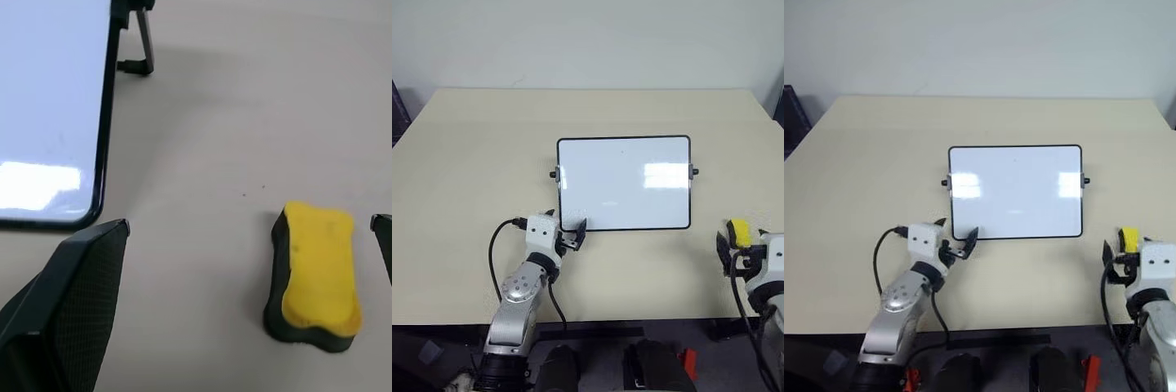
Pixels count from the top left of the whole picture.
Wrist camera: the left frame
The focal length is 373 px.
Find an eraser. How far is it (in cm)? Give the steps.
Location: (314, 272)
Edge pixels: (271, 272), (355, 281)
Apparent size = sqrt((355 - 271)^2 + (281 - 272)^2) = 84 px
Real size ≈ 3.7 cm
Depth = focal length * real size / apparent size = 373 * 3.7 / 84 = 16.4 cm
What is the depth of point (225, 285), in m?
0.172
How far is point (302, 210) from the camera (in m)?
0.187
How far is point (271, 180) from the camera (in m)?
0.226
